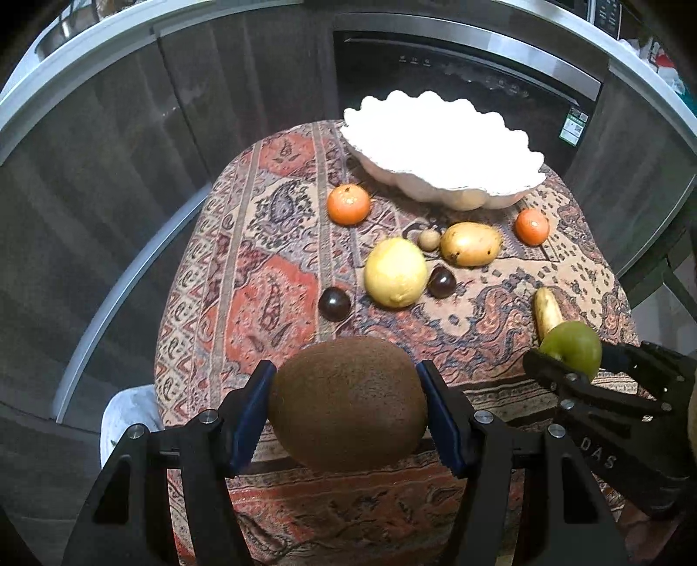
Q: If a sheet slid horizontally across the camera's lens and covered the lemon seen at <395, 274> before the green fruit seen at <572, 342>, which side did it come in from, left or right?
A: left
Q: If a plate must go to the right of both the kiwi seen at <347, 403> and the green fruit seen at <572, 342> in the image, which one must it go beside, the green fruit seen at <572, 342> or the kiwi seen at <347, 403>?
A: the green fruit
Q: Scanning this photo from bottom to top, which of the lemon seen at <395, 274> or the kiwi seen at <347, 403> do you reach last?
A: the lemon
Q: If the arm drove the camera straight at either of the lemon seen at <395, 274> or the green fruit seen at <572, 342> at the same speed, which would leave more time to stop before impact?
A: the lemon
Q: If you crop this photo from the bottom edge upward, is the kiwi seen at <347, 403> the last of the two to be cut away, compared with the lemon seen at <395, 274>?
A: no
